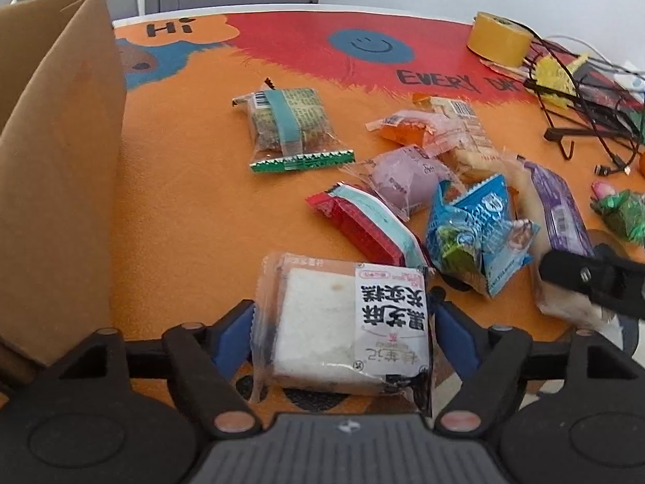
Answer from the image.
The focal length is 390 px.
**Say the depth of the open cardboard box. Roughly is fine.**
8 cm.

**Would a ruler show the white cake packet as wider than 3 cm? (Y/N)**
Y.

**the depth at the white cake packet? Roughly is fine.**
13 cm.

**Distance of the white cake packet at (347, 326) relative to the open cardboard box at (42, 181)? Roughly is fine.**
11 cm.

